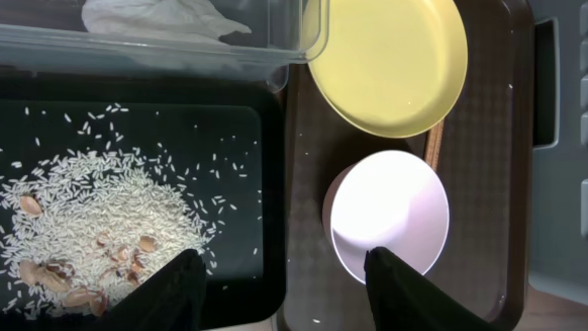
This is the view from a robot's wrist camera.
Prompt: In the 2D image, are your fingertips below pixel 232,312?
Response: No

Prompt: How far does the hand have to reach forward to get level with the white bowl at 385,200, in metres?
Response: ~0.206 m

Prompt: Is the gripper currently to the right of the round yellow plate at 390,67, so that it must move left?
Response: No

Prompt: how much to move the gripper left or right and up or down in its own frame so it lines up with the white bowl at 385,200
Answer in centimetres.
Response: Right by 10.6 cm; down by 12.1 cm

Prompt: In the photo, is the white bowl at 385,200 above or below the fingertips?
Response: Above

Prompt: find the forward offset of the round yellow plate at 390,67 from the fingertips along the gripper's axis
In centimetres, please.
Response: ~27.5 cm

